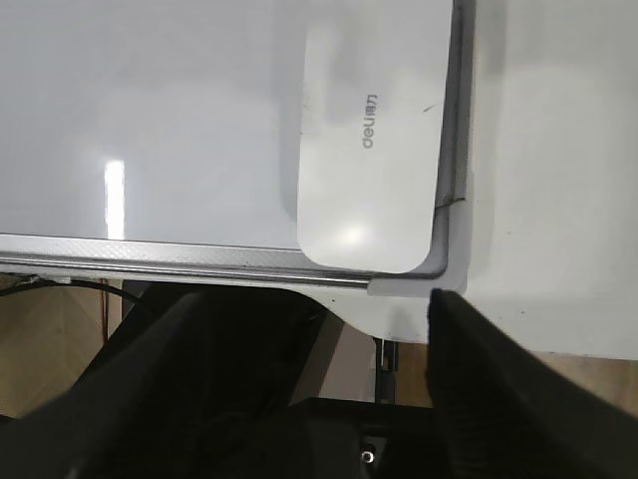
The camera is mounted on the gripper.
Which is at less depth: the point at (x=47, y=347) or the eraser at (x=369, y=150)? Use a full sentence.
Comparing the point at (x=47, y=347) with the eraser at (x=369, y=150), the nearer to the camera is the eraser at (x=369, y=150).
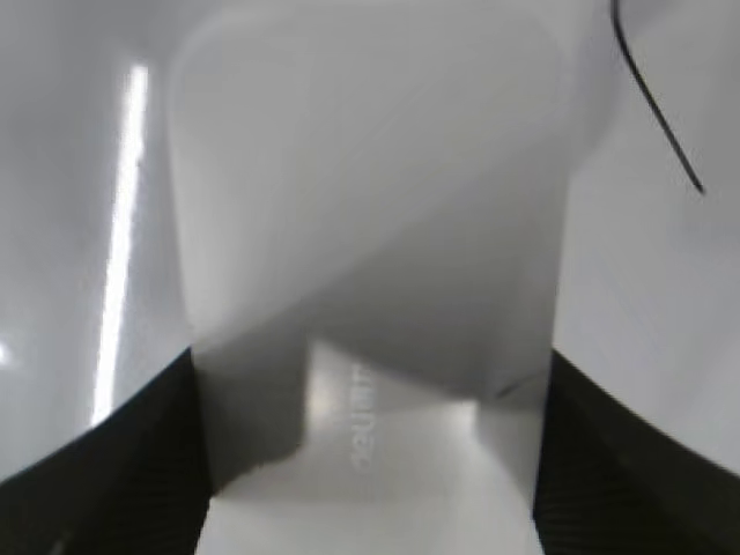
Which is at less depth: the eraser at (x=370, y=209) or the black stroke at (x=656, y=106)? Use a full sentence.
Comparing the eraser at (x=370, y=209) with the black stroke at (x=656, y=106), the nearer to the camera is the eraser.
